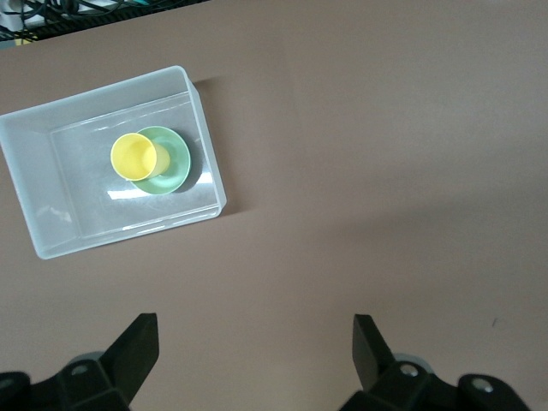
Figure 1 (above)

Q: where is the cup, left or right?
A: left
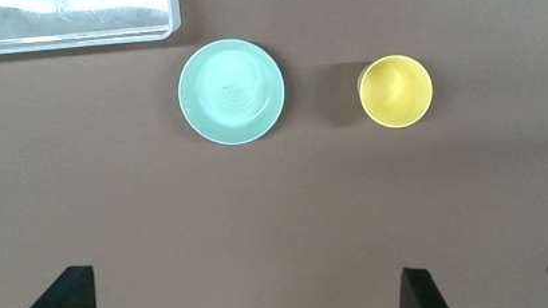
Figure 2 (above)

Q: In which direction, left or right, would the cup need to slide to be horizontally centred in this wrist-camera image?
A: left
